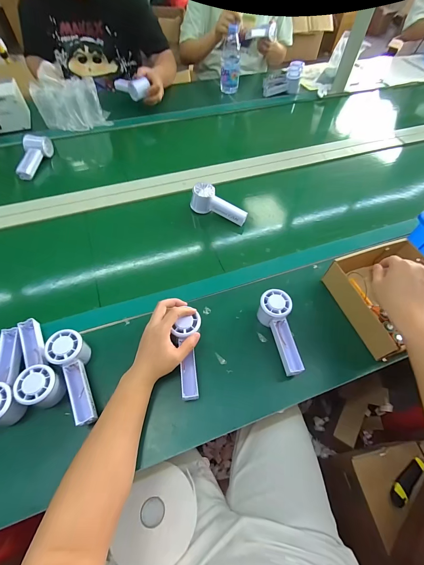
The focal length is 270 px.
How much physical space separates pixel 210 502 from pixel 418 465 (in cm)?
63.8

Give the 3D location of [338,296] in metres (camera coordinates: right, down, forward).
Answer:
(0.262, 0.030, 0.560)

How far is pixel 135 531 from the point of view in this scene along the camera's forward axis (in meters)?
0.453

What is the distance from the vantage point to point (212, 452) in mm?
1070

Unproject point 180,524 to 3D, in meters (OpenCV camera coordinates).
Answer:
(-0.055, 0.419, 0.466)

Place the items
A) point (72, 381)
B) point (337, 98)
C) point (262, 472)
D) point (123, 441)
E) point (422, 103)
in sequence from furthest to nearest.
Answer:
point (422, 103) → point (337, 98) → point (262, 472) → point (72, 381) → point (123, 441)

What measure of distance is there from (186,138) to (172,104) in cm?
15.4

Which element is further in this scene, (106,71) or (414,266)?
(106,71)

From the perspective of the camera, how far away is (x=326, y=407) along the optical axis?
3.742ft

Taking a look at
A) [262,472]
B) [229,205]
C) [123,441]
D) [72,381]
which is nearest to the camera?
[123,441]

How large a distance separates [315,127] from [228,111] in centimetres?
49.9

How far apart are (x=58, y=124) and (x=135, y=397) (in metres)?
0.965

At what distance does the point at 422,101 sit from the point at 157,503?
2248mm

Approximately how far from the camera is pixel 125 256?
79.9 centimetres

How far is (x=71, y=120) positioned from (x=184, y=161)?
58.7cm

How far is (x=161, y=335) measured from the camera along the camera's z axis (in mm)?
429

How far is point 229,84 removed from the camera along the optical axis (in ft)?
3.607

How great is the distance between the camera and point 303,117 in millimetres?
1322

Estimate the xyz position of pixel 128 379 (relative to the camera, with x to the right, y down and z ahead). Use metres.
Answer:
(-0.133, 0.155, 0.432)

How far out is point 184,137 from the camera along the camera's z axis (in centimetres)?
128.9

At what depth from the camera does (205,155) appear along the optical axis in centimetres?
140.6

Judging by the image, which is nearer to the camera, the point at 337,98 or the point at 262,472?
the point at 262,472

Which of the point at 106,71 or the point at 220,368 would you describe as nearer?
the point at 220,368
